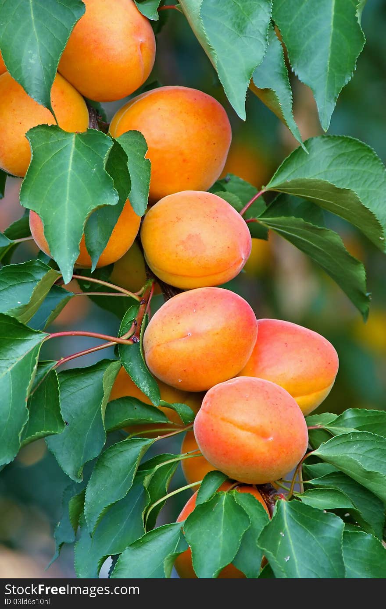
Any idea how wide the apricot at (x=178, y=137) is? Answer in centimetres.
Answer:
5.0
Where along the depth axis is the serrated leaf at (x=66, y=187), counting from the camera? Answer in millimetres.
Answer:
390
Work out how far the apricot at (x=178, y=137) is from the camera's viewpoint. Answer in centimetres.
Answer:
43.4
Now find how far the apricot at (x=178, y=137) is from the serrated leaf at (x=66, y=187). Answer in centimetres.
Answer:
6.7
